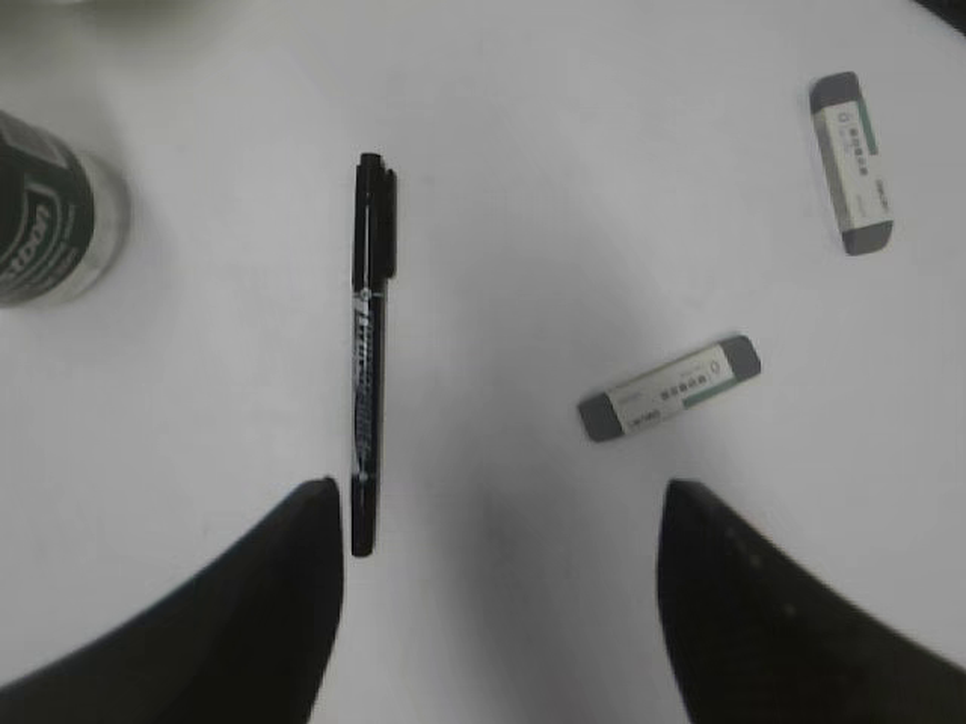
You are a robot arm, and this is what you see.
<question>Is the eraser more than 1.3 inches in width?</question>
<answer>No.</answer>
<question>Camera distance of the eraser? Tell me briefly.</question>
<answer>Maybe 10.4 inches.</answer>
